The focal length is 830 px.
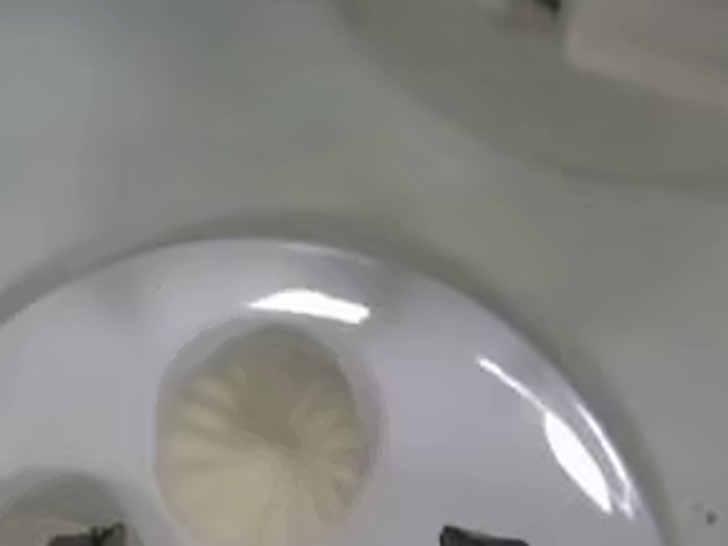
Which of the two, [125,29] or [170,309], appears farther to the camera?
[125,29]

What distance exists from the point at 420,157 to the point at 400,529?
161 millimetres

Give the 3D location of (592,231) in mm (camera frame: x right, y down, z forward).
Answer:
(99, -17, 385)

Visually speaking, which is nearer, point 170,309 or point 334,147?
point 170,309

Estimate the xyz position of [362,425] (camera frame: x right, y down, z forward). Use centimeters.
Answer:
(-0.1, 6.2, 33.4)

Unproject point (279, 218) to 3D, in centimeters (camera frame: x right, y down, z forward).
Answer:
(-3.8, -2.3, 35.9)

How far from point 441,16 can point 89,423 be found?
0.240 metres

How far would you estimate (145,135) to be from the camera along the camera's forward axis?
14.10 inches

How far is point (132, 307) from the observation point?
31.5 centimetres

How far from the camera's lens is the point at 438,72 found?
0.390m

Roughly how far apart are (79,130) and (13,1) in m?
0.069

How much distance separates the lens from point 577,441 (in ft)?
1.097

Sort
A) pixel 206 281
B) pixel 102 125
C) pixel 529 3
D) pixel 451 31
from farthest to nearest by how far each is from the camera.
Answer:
pixel 451 31
pixel 102 125
pixel 206 281
pixel 529 3

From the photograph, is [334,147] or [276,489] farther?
[334,147]

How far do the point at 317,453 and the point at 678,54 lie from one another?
0.188m

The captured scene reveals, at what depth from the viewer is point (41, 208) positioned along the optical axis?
0.341m

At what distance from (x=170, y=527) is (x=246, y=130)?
17.3 cm

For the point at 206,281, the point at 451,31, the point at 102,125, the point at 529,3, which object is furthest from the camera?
the point at 451,31

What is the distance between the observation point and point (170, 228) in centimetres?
35.0

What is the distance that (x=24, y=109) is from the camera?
1.151 feet

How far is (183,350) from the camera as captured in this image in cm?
32.2

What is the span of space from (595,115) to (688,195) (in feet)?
0.183

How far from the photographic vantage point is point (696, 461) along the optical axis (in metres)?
0.368
